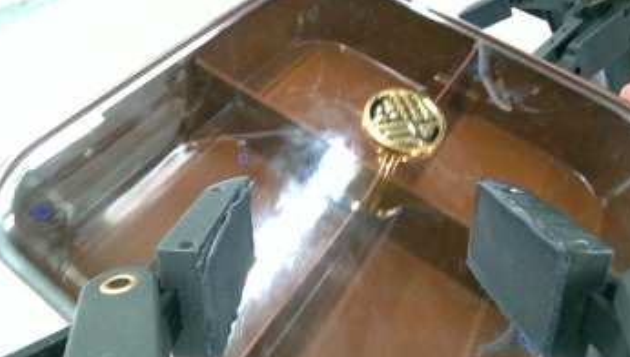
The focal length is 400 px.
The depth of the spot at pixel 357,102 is 27.2 cm.
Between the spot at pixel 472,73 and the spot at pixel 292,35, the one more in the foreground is the spot at pixel 472,73.
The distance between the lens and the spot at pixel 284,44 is 28.8 cm.
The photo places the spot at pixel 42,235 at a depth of 19.4 cm.
